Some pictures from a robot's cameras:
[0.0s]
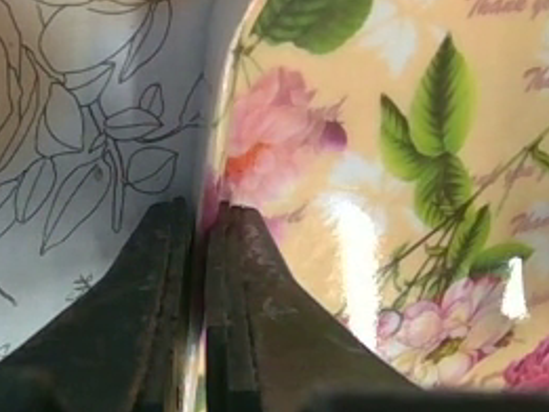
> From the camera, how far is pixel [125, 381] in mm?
Approx. 77 millimeters
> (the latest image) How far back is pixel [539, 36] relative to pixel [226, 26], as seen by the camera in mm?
Approx. 43 millimeters
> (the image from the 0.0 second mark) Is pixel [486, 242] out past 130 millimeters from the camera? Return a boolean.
True
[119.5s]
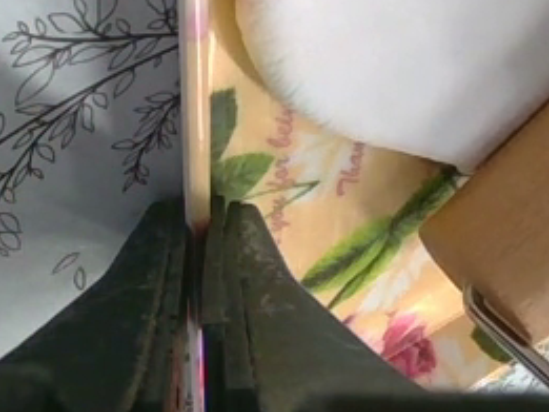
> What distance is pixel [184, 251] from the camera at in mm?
Approx. 118 millimeters
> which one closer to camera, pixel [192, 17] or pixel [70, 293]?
Pixel [192, 17]
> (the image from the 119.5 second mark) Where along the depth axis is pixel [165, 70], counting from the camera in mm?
Approx. 130 millimeters
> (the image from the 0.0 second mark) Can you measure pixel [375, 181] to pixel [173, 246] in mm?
Approx. 59 millimeters
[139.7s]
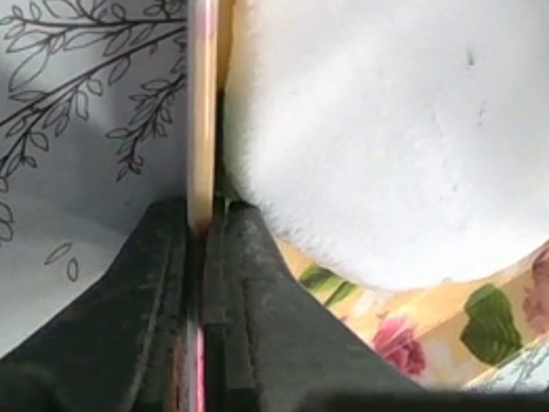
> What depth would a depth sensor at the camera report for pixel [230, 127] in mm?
Approx. 133 millimeters
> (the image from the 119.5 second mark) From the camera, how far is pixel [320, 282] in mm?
Approx. 186 millimeters
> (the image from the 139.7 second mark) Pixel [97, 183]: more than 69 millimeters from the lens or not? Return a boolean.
True
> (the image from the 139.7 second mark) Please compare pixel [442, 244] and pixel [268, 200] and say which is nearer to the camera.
Pixel [268, 200]
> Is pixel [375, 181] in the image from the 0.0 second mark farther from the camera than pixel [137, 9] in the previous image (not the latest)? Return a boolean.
True
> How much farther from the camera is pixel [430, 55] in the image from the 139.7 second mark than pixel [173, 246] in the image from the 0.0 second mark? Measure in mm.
30 millimeters
